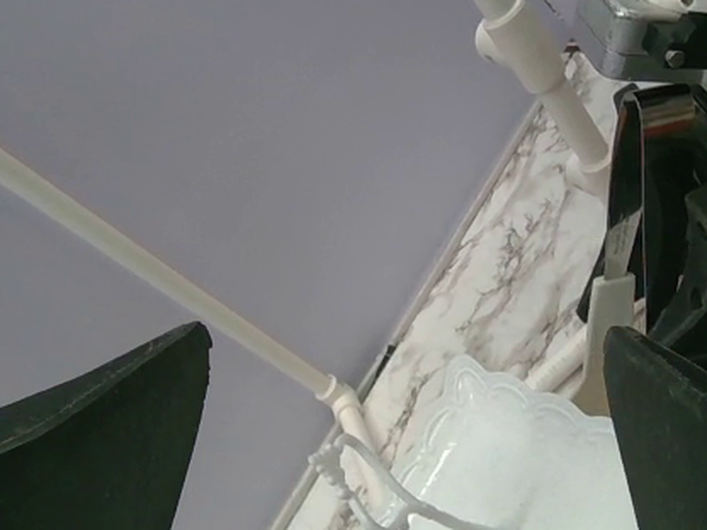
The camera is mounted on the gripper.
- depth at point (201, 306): 0.703 meters.
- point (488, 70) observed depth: 0.894 meters.
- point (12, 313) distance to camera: 0.638 meters.
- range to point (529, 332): 0.701 meters.
